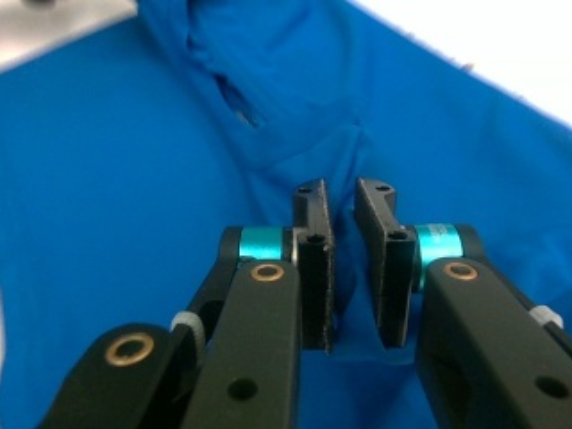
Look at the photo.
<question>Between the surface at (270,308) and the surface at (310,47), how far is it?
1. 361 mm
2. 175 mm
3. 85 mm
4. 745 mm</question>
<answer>2.</answer>
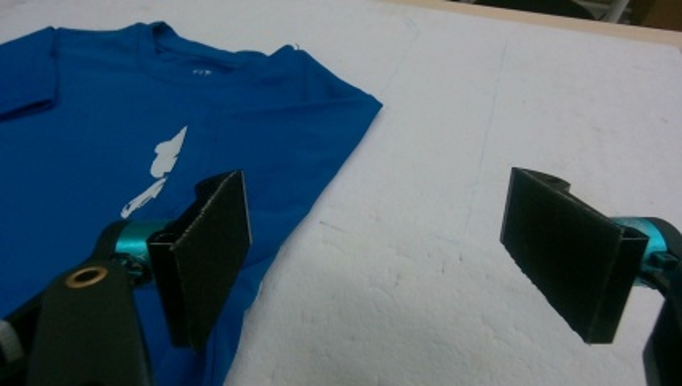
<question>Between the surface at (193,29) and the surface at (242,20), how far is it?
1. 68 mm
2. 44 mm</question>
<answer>2.</answer>
